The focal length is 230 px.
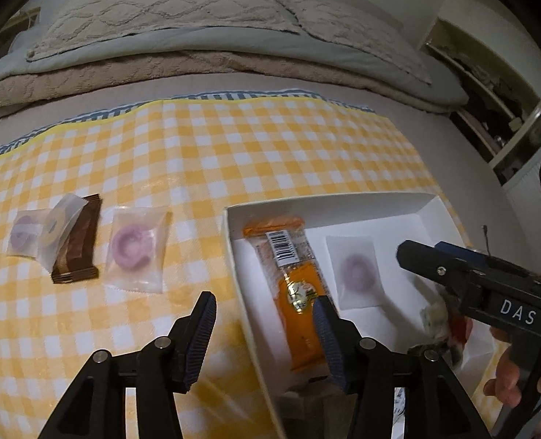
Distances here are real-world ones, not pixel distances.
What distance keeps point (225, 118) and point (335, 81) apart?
398 millimetres

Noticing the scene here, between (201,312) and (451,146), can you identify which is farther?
(451,146)

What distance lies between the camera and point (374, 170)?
0.35 m

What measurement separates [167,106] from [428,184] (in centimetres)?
48.0

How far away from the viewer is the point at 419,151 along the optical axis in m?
0.49

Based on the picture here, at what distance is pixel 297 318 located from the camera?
17.4 cm

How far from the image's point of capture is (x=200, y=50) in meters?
0.39

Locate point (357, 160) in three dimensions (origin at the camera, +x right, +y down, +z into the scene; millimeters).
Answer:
(137, -95, 345)

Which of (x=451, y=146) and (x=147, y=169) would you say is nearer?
(x=147, y=169)

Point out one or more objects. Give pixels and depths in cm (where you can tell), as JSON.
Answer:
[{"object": "pink ring pouch", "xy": [135, 249]}, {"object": "white box", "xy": [237, 278]}, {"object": "brown chocolate bar", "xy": [79, 249], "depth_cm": 16.6}, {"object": "orange snack packet", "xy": [292, 278], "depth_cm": 18.8}, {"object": "purple ring", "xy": [354, 274]}, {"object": "yellow checked cloth", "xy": [227, 150], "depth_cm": 28.2}]

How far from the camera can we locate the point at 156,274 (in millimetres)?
189

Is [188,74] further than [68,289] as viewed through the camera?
Yes

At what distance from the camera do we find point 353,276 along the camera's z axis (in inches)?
9.12

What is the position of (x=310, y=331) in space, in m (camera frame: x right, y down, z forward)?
(0.032, 0.087, 0.168)

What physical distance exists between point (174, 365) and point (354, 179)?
0.32 m

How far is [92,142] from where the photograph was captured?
24.1 centimetres

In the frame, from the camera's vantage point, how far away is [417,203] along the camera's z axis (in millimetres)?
286

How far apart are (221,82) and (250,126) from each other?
199mm
